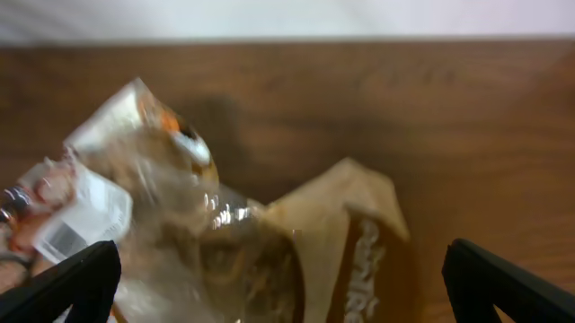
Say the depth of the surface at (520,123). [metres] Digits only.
0.235

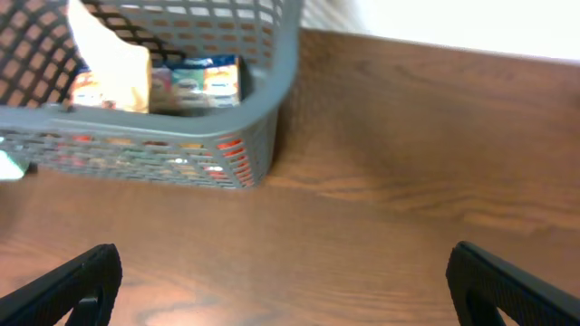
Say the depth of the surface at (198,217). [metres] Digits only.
0.460

